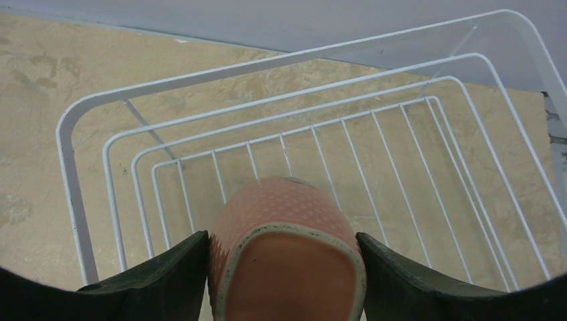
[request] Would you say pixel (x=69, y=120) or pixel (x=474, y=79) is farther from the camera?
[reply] pixel (x=474, y=79)
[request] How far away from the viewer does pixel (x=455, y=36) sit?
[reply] 27.6 cm
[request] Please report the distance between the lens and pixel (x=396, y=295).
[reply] 9.1 cm
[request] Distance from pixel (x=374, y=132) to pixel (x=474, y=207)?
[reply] 12.5 cm
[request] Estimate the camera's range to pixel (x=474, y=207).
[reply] 28.7 cm
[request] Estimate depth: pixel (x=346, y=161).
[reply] 28.3 cm
